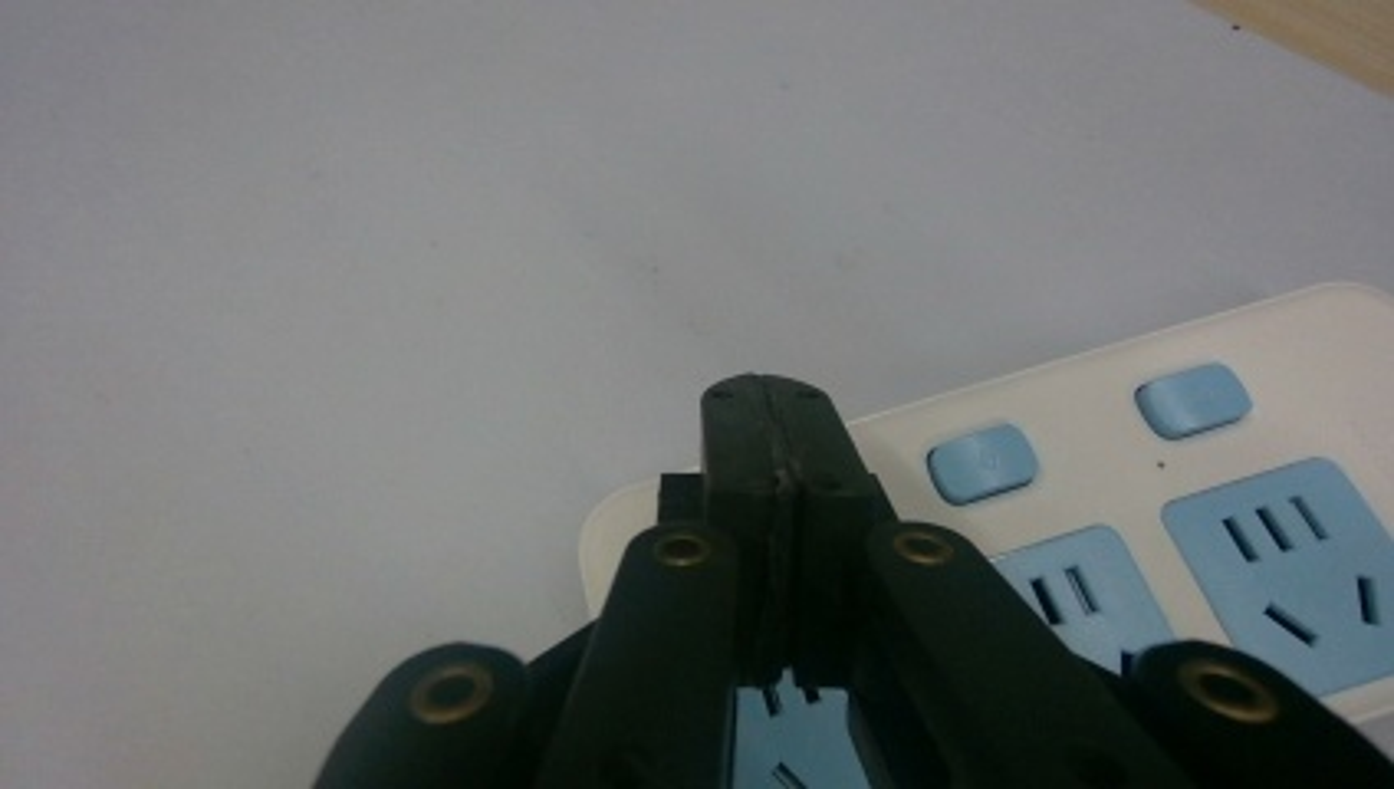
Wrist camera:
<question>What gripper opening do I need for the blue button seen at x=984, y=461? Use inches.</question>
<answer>0.5</answer>
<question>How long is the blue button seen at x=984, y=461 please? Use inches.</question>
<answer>0.7</answer>
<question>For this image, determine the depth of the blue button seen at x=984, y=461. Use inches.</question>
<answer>5.0</answer>
